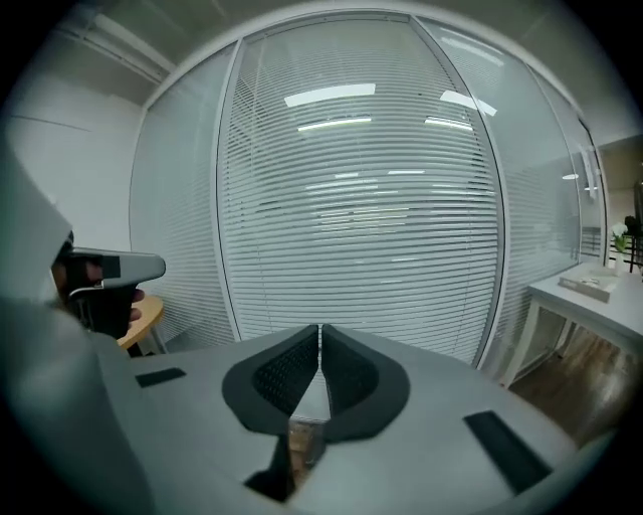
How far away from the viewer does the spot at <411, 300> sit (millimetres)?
430 millimetres or so.

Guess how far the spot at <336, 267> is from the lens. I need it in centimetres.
About 45.4 centimetres from the camera.

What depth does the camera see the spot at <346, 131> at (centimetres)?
It's roughly 39.4 centimetres from the lens.

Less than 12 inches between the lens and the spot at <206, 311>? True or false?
False.

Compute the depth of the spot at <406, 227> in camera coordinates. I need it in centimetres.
It's roughly 40.7 centimetres from the lens.

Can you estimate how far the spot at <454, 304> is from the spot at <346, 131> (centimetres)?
Roughly 66.8 centimetres in a straight line.

